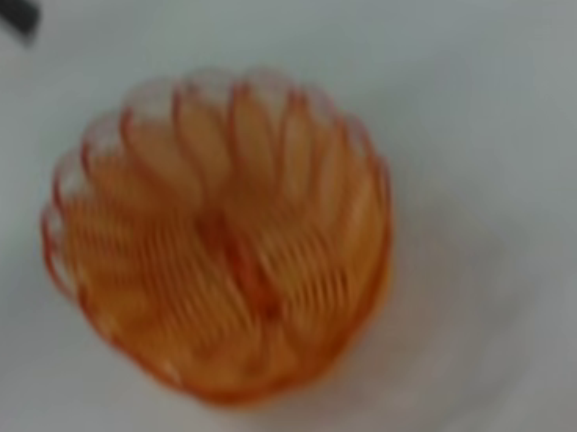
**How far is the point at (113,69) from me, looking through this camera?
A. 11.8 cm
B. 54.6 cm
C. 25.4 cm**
B

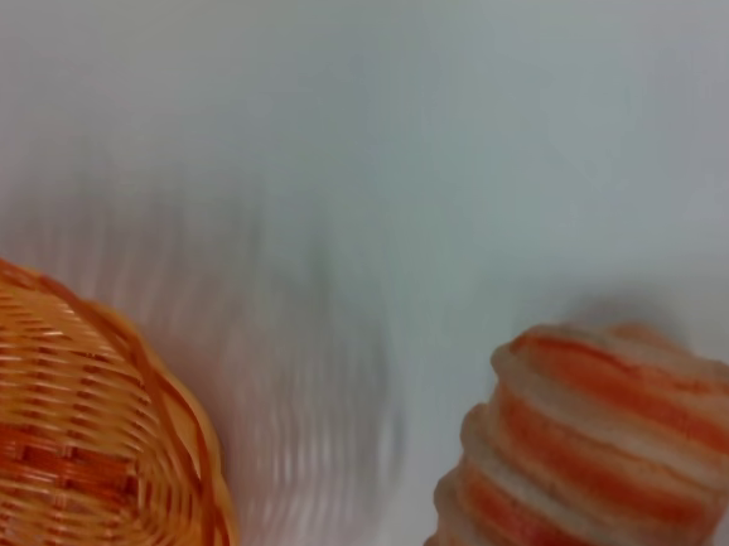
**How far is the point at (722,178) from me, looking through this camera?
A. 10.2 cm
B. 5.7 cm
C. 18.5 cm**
C

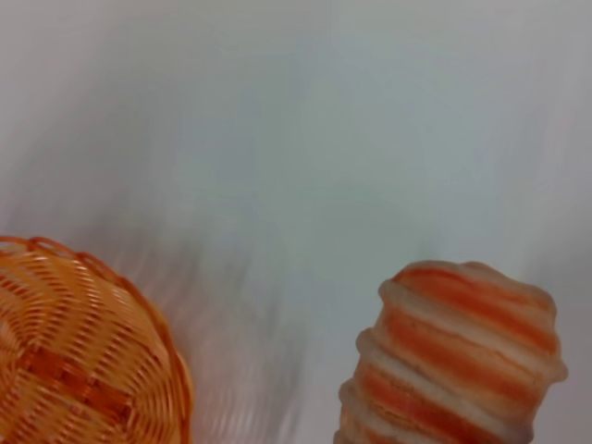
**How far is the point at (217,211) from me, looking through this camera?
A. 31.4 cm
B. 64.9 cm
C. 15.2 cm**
A

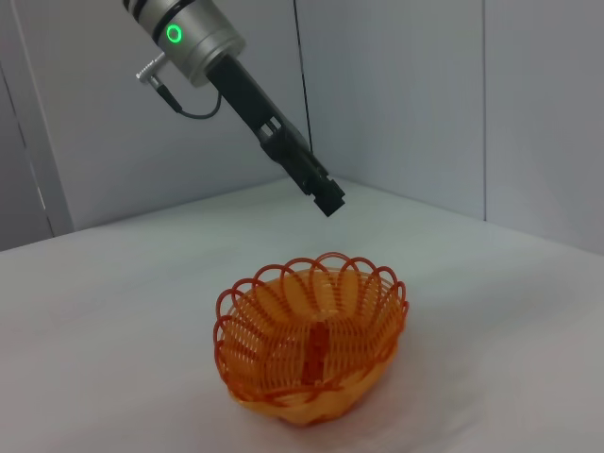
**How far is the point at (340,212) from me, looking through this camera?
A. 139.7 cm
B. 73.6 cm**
B

